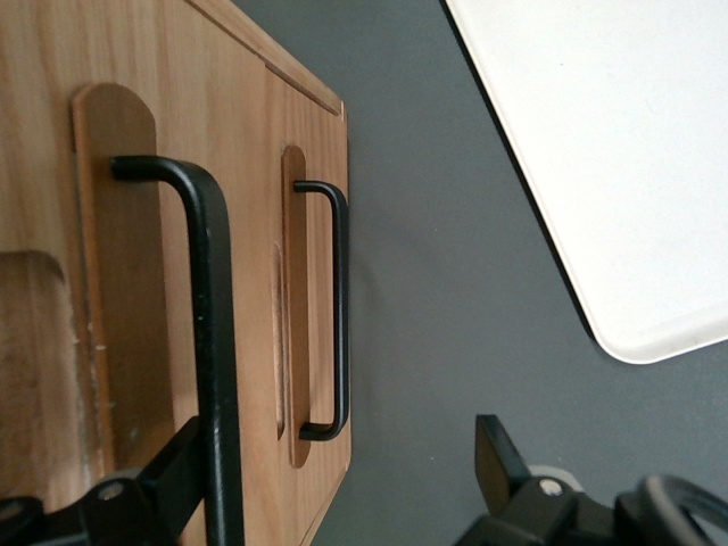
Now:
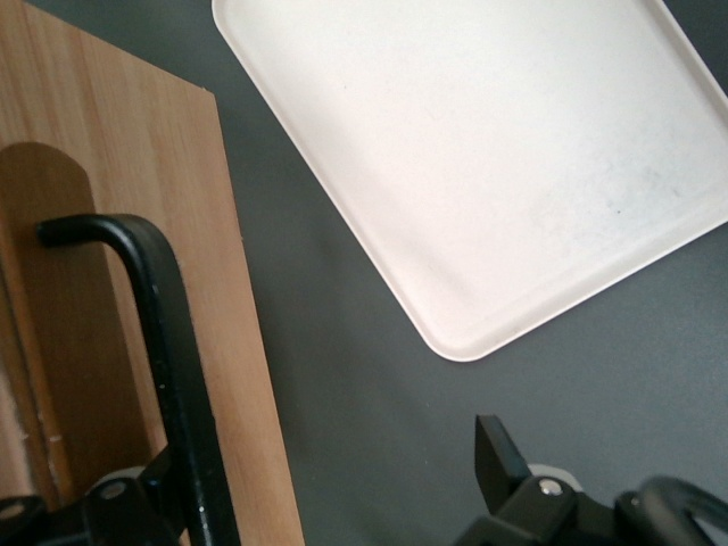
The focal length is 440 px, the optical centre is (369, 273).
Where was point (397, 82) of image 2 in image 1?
[621, 67]
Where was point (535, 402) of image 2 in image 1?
[696, 415]
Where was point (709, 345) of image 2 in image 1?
out of view
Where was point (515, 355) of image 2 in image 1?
[686, 365]
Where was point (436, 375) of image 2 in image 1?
[594, 374]
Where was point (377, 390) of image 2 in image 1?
[525, 380]
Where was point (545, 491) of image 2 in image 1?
on the gripper
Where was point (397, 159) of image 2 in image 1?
[603, 147]
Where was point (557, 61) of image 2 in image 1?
out of view
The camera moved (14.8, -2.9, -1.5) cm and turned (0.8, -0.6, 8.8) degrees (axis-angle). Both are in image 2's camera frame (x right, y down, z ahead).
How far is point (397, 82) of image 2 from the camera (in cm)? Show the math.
Same point in image 1: (621, 67)
Lens distortion: small
With the camera's turn undone = (621, 67) rotated by (-0.8, 0.6, -8.8) degrees = (591, 37)
Parallax in x = 591 - 397 = 194 px
Pixels from centre = 591 - 369 = 222 px
Depth = (focal length * move right - pixels from centre * move ahead) / parallax = (440 * 14.8 - 222 * (-1.5)) / 194 = (6512 - (-333)) / 194 = 6845 / 194 = 35.3 cm
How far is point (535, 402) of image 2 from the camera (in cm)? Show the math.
Same point in image 1: (696, 415)
Lens distortion: small
With the camera's turn undone = (696, 415) rotated by (-0.8, 0.6, -8.8) degrees = (723, 370)
Parallax in x = 723 - 535 = 188 px
Pixels from centre = 723 - 369 = 354 px
Depth = (focal length * move right - pixels from centre * move ahead) / parallax = (440 * 14.8 - 354 * (-1.5)) / 188 = (6512 - (-531)) / 188 = 7043 / 188 = 37.5 cm
